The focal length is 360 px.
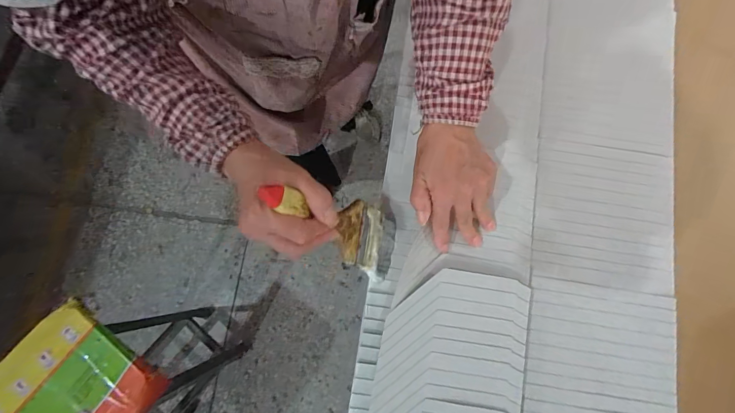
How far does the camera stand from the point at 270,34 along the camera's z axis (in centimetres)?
44.4

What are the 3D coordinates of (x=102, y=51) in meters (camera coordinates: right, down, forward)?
(-0.230, -0.134, 0.311)

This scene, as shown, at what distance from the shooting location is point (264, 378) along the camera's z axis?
44.16 inches

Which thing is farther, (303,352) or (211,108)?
(303,352)

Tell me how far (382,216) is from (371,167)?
84.0 centimetres

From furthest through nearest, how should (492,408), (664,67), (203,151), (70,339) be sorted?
(70,339) > (664,67) > (492,408) > (203,151)

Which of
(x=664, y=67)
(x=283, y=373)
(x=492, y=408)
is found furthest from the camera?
(x=283, y=373)

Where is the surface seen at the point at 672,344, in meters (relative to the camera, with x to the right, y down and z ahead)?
(0.366, 0.166, 0.429)

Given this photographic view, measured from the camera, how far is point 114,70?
0.32 meters

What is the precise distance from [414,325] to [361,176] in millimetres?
878

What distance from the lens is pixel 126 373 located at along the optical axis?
593mm

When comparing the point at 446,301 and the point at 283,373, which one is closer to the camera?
the point at 446,301

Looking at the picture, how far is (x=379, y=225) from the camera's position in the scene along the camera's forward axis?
0.42 m

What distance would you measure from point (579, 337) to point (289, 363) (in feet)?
3.03

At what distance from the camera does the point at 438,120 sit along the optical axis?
361mm

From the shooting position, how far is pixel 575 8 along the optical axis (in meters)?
0.56

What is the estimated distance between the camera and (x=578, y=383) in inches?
16.83

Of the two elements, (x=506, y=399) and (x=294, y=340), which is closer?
(x=506, y=399)

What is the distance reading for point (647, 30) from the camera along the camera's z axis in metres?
0.52

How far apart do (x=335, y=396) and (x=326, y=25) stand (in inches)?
41.08

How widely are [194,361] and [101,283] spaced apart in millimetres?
408

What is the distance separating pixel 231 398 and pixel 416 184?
1.06 m

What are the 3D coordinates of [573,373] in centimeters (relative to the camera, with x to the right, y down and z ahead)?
(24.7, 20.1, 43.0)
